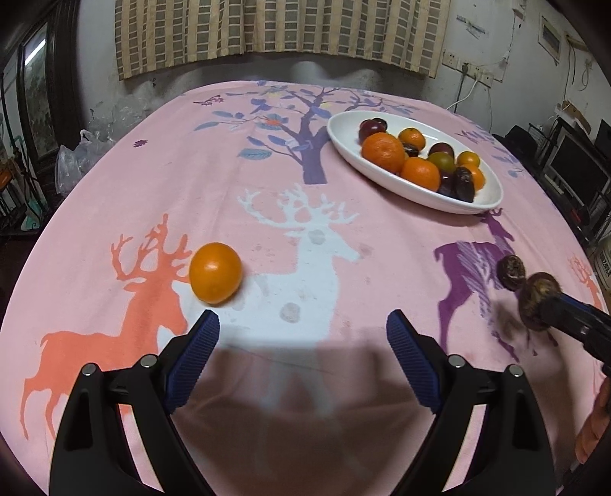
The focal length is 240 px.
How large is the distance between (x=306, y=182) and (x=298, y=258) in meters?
0.10

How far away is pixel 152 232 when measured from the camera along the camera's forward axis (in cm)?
17.1

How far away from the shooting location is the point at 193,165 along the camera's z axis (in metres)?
0.24

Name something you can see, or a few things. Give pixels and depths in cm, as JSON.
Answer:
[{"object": "table", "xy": [190, 160], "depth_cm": 24.6}, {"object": "loose orange", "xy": [215, 273], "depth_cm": 13.0}]

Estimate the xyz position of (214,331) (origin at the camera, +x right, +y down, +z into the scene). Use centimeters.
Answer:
(-4.3, 3.9, 10.4)

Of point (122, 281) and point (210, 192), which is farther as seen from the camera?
point (210, 192)

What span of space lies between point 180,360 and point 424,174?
0.24m

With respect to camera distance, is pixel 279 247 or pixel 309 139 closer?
pixel 279 247

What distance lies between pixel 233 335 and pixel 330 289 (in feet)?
0.23

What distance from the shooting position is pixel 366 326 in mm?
143

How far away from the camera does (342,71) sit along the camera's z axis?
788mm

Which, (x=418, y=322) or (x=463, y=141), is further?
(x=463, y=141)

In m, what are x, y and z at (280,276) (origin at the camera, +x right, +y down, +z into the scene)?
(-0.015, 0.018, 0.162)

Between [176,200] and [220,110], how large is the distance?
0.27 m

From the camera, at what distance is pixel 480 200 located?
0.23 m

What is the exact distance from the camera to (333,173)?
0.24 meters

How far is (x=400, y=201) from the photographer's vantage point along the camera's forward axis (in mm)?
222

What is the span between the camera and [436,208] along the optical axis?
20.2 centimetres
